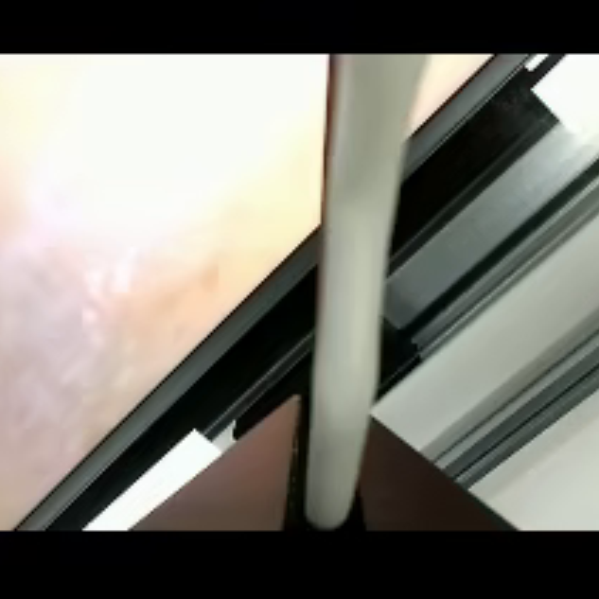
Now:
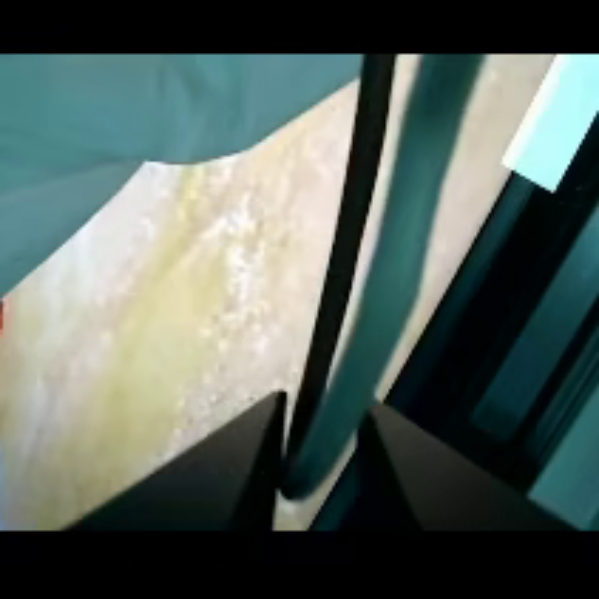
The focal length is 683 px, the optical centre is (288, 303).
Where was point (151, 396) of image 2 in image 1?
[52, 202]
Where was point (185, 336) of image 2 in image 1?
[99, 148]
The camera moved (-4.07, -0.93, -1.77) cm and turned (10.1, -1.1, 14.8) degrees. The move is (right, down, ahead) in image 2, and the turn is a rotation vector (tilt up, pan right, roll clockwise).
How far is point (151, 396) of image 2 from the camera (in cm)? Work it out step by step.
Same point in image 1: (52, 202)
Lens distortion: small
Without the rotation = (52, 202) rotated by (-10.1, 1.1, -14.8) degrees = (65, 383)
Disparity in x = 65 - 151 = -86 px
Pixels from centre = 65 - 288 = -223 px
Depth = (focal length × move right - pixels from centre × move ahead) / disparity = (683 × (-4.07) - (-223) × (-1.77)) / (-86) = (-2779.81 - 394.71) / (-86) = -3174.52 / (-86) = 36.9 cm
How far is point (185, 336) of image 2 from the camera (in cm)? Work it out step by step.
Same point in image 1: (99, 148)
Lens distortion: small
Without the rotation = (99, 148) rotated by (-10.1, 1.1, -14.8) degrees = (99, 320)
Disparity in x = 99 - 185 = -86 px
Pixels from centre = 99 - 288 = -189 px
Depth = (focal length × move right - pixels from centre × move ahead) / disparity = (683 × (-4.07) - (-189) × (-1.77)) / (-86) = (-2779.81 - 334.53) / (-86) = -3114.34 / (-86) = 36.2 cm
